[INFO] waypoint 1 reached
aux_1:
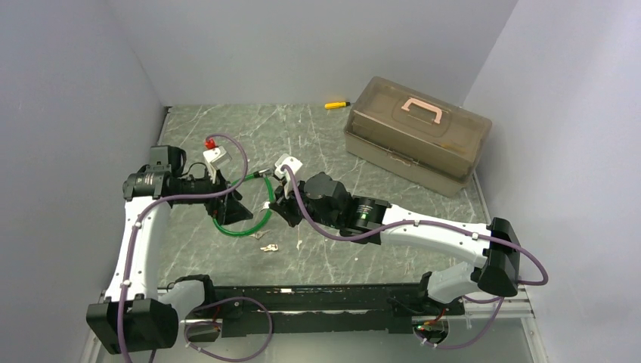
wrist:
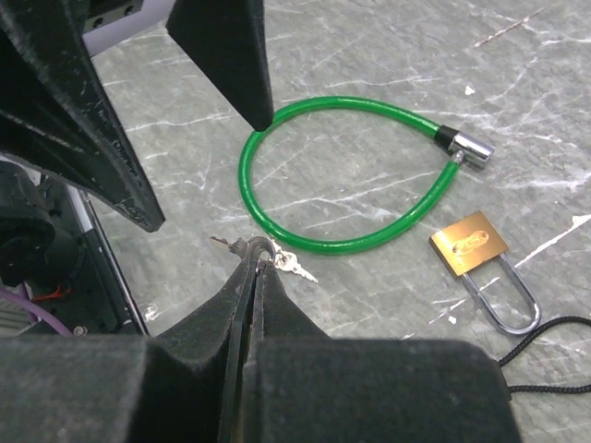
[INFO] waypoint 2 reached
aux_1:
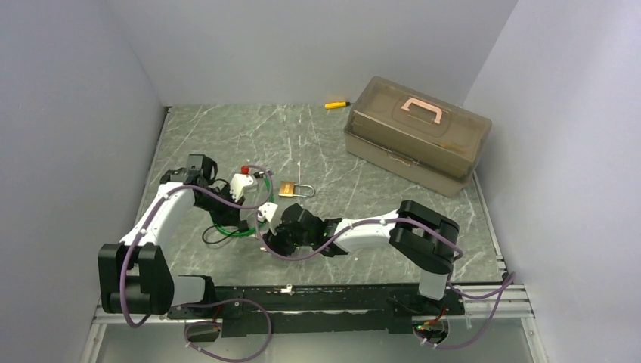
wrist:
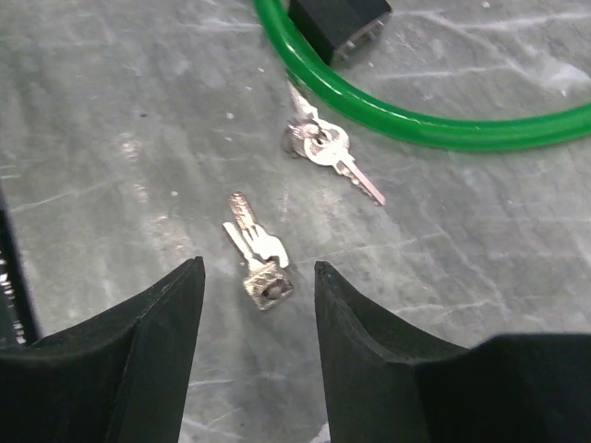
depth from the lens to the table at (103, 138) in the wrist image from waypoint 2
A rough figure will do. 19 cm
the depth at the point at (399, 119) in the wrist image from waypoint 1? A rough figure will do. 45 cm
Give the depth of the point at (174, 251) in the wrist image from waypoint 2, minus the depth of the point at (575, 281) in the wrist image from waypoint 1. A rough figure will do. -20 cm
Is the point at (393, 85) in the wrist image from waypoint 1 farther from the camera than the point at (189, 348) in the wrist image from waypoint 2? yes
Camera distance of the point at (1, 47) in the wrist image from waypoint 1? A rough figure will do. 12 cm
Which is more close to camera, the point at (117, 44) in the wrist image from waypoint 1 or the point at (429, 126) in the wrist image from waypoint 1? the point at (429, 126) in the wrist image from waypoint 1
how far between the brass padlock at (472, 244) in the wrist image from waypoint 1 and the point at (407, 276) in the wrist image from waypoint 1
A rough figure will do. 7 cm
